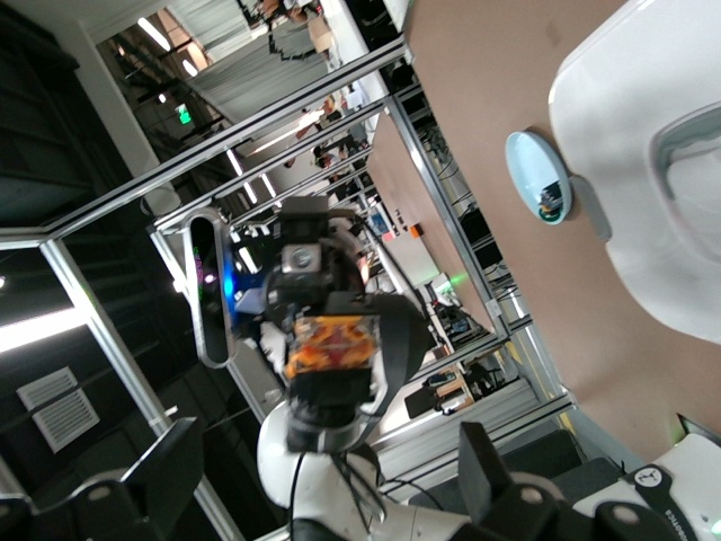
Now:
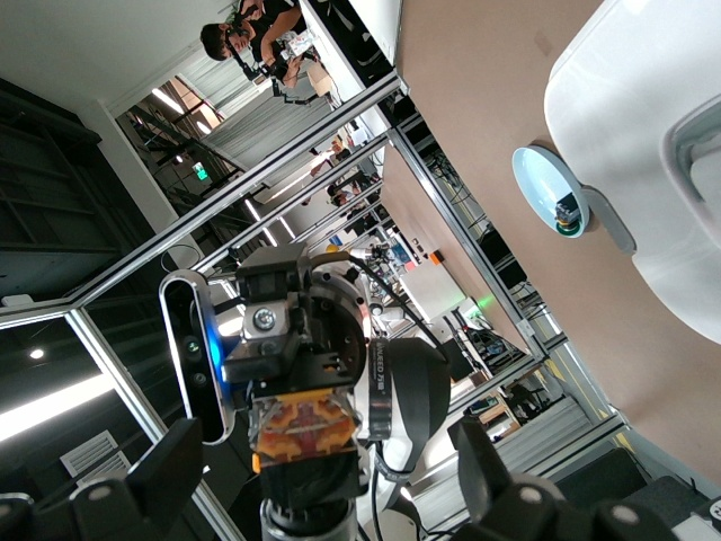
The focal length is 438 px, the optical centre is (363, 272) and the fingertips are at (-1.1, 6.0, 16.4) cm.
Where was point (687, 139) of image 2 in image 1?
[670, 143]
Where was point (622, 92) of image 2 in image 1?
[620, 94]
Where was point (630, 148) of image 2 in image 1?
[618, 144]
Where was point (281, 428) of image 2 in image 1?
[316, 343]
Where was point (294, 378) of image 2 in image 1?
[329, 306]
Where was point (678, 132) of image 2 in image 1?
[664, 136]
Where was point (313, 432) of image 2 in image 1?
[340, 349]
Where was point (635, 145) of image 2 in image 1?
[624, 143]
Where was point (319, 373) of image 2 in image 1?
[348, 305]
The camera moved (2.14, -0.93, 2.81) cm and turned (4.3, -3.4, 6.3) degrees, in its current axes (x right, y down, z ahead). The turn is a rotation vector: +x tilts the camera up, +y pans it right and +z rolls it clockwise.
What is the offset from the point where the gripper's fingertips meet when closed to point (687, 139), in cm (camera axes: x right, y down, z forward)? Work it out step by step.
In image 1: (670, 143)
Lens distortion: small
Corrected for the turn = (670, 143) rotated by (-4.3, 3.4, -6.3) degrees = (688, 138)
Parallax in x = 688 - 687 = 1 px, too small to triangulate
Estimated depth ≈ 21.6 cm
Right of the camera ≈ 16.2 cm
Down from the camera ≈ -6.7 cm
From the fingertips = (right, down, depth) - fingertips = (16.2, -6.7, 21.6) - (-1.1, 6.0, 16.4) = (17.3, -12.7, 5.2) cm
Between the fingers? no
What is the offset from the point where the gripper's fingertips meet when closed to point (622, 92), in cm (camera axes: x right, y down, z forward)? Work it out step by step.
In image 1: (620, 94)
Lens distortion: small
Corrected for the turn = (620, 94) rotated by (-4.3, 3.4, -6.3) degrees = (628, 97)
Parallax in x = 628 - 622 = 6 px, too small to triangulate
Estimated depth ≈ 23.7 cm
Right of the camera ≈ 14.2 cm
Down from the camera ≈ -9.8 cm
From the fingertips = (right, down, depth) - fingertips = (14.2, -9.8, 23.7) - (-1.1, 6.0, 16.4) = (15.3, -15.8, 7.3) cm
Between the fingers? no
